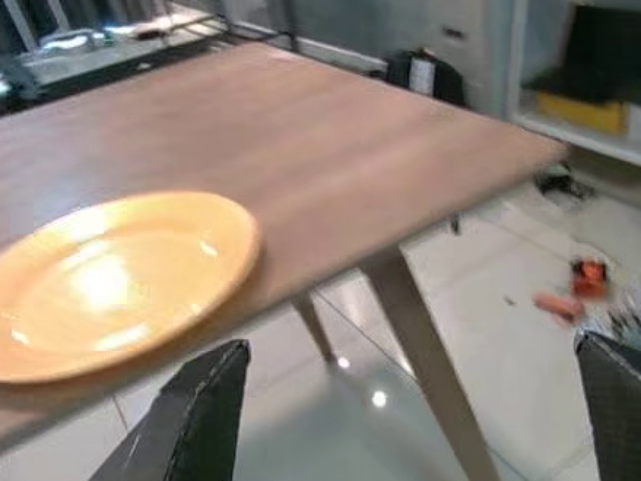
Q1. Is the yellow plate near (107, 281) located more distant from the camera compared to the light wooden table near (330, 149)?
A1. No.

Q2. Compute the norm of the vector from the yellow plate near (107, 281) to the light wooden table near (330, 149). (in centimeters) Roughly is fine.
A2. 22 cm.

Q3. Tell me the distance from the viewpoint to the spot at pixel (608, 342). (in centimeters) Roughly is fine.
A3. 9 cm.

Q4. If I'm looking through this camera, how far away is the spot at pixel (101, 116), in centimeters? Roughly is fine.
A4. 82 cm.

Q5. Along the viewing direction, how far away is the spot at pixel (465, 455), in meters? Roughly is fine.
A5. 0.67 m.

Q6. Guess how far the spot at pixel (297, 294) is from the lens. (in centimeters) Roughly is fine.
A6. 38 cm.

